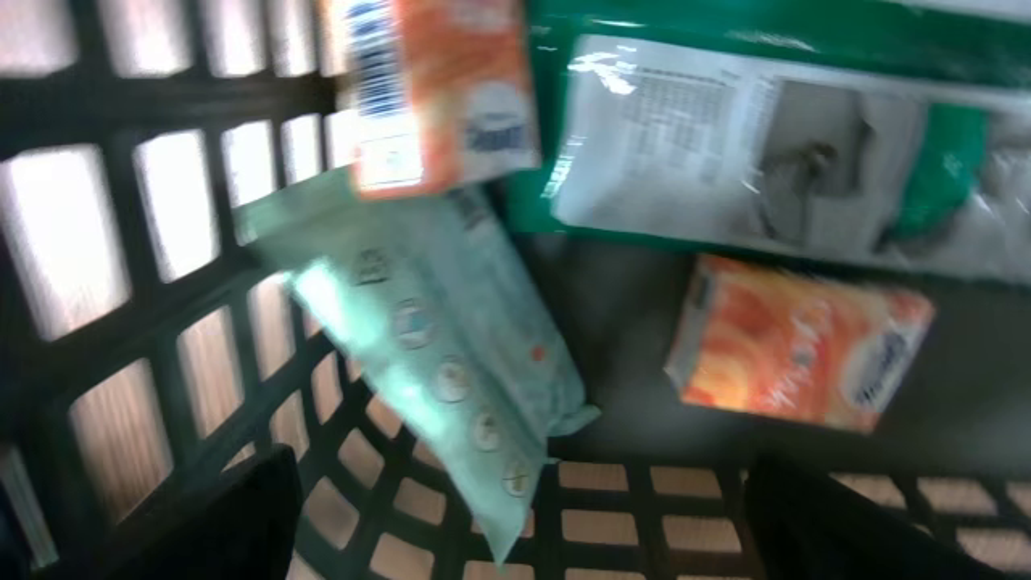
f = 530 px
Which object lies further away from the lens, the pale green wipes pack at pixel 403,268 or the orange Kleenex tissue pack at pixel 796,345? The orange Kleenex tissue pack.
